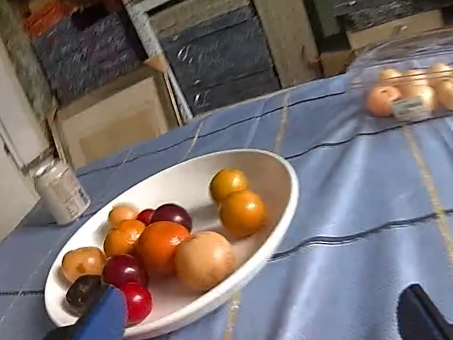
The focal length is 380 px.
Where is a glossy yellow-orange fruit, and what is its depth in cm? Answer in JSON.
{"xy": [243, 210], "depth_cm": 30.3}
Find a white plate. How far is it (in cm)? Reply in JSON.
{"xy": [271, 176], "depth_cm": 35.8}
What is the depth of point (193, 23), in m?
1.320
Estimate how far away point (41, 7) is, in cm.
140.5
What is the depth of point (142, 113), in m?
1.408
